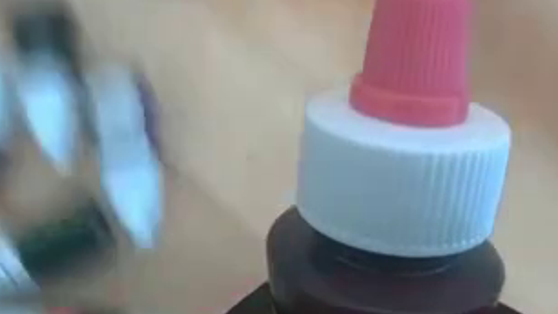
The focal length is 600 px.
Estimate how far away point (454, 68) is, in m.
0.070
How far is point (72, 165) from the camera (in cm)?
18.8
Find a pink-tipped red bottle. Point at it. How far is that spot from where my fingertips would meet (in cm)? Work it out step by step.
Where the fingertips would meet: at (363, 300), depth ≈ 10.9 cm
Pink-tipped red bottle: at (383, 258), depth ≈ 7.5 cm
Forward = object depth - fingertip depth = 7.5 - 10.9 = -3.4 cm
Right of the fingertips ≈ -0.1 cm
Down from the fingertips ≈ -1.1 cm
Straight-line distance = sqrt(forward^2 + right^2 + down^2) = sqrt((-3.4)^2 + (-0.1)^2 + (-1.1)^2) = 3.6 cm
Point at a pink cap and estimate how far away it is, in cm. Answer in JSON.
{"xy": [411, 90], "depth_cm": 7.0}
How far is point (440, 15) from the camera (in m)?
0.068
